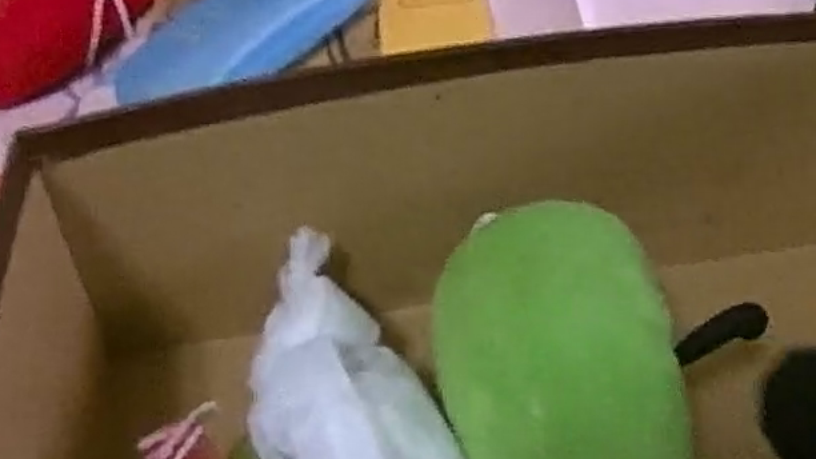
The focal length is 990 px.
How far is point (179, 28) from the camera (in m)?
0.46
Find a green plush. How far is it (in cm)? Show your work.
Location: (555, 367)
Opposite edges: (455, 432), (683, 389)
Apparent size = sqrt((683 - 455)^2 + (432 - 389)^2) = 232 px
Actual size ≈ 6.7 cm
Distance = focal length * actual size / apparent size = 990 * 6.7 / 232 = 28.6 cm
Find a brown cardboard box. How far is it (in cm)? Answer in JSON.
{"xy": [771, 156], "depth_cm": 34.7}
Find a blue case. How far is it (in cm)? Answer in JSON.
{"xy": [282, 7], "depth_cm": 46.6}
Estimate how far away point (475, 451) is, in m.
0.28
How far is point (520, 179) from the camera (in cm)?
34.1
